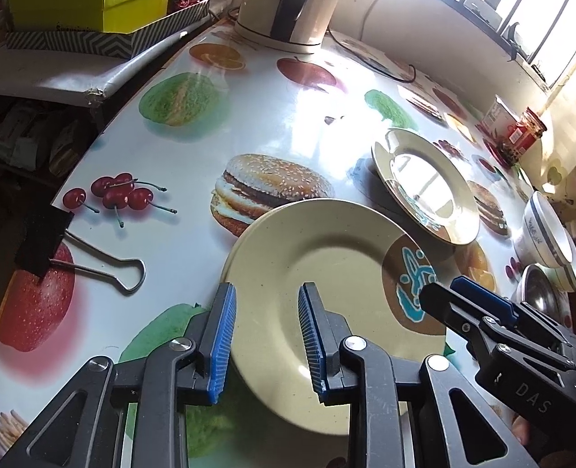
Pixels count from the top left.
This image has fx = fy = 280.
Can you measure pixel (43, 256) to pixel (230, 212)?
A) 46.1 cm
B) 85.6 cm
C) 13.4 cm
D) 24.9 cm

C) 13.4 cm

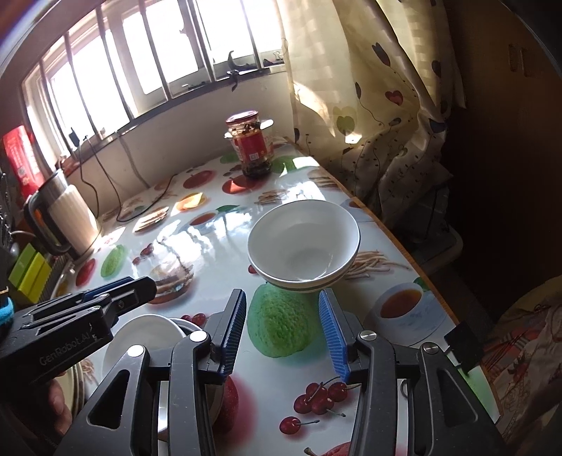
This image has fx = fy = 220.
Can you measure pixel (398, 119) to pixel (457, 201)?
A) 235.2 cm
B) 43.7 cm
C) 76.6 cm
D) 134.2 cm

B) 43.7 cm

